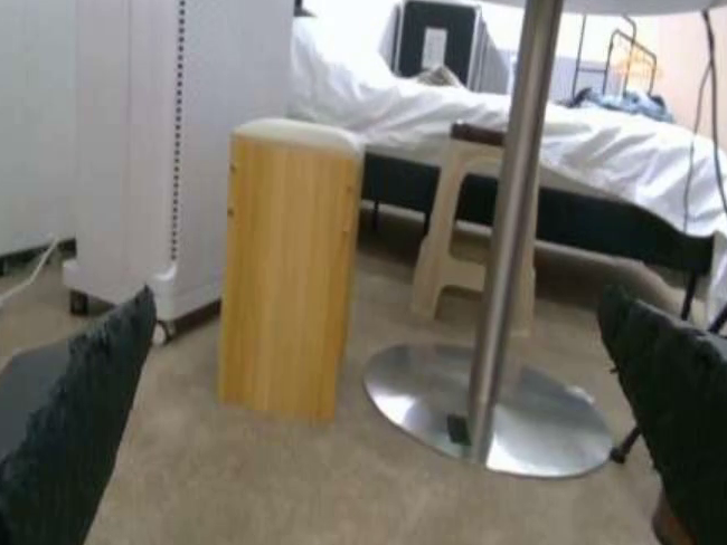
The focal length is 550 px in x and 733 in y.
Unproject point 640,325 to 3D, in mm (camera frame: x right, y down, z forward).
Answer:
(56, 8, 112)

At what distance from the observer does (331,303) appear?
1034 millimetres

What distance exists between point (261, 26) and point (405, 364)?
764 millimetres

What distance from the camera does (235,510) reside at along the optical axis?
31.72 inches

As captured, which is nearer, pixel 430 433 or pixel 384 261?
pixel 430 433

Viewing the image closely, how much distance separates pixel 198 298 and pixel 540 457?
0.847 metres

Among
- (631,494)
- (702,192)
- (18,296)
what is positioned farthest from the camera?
(702,192)

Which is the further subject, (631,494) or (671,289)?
(671,289)

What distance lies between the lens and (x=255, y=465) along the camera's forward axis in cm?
91.7

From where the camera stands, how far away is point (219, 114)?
1325 mm

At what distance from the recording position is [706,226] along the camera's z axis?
2.004 m

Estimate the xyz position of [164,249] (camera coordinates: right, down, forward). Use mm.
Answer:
(-457, -40, 1225)

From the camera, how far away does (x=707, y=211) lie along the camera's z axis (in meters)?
1.999

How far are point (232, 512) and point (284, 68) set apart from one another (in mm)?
1072

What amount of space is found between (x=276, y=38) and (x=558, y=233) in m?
1.397

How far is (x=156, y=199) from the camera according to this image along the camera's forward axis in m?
1.213

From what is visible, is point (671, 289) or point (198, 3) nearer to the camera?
point (198, 3)

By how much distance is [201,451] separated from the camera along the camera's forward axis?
3.026 ft

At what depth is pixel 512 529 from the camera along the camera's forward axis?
2.872ft

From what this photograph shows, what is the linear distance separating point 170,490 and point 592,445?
84.2cm

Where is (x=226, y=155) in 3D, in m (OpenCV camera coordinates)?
(-0.352, -0.224, 1.384)

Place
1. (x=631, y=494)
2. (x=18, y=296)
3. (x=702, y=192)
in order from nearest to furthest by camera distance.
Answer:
(x=631, y=494) → (x=18, y=296) → (x=702, y=192)

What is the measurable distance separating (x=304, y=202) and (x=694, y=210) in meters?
1.637
